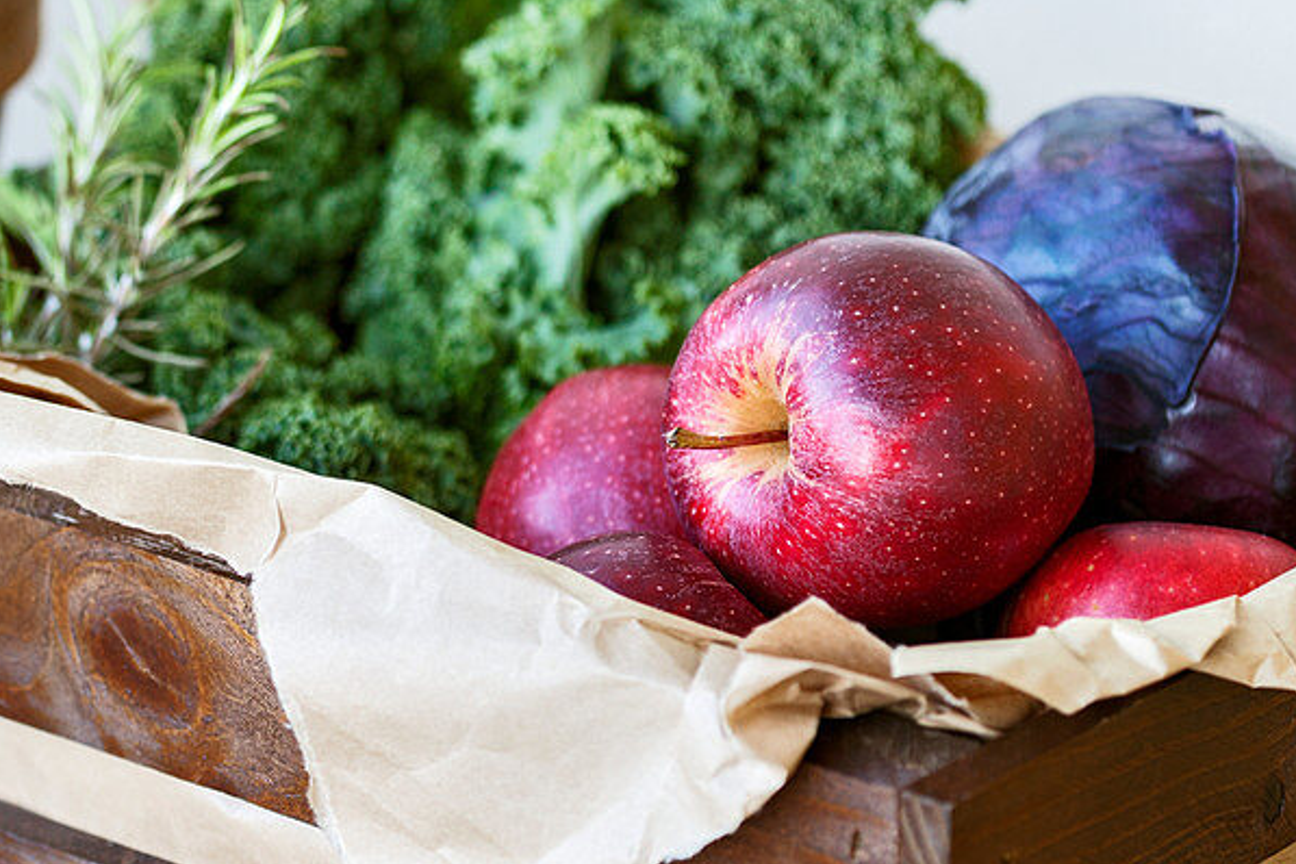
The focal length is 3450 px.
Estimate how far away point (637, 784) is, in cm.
58.5
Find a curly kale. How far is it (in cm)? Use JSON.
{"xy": [554, 100], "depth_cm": 80.1}
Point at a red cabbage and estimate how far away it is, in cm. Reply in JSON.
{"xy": [1210, 315], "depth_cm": 68.9}
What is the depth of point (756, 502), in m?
0.641
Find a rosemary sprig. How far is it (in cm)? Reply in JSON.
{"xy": [120, 192], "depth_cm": 79.8}
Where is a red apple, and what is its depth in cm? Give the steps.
Location: (878, 430)
Edge pixels: (667, 415), (1093, 439)
Span in the image = √((1093 − 667)² + (439 − 415)²) = 427 px
Physical span ≈ 7.8 cm
Distance = focal length × physical span ÷ span in the image = 3450 × 7.8 ÷ 427 = 63.0 cm
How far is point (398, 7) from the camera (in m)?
0.859
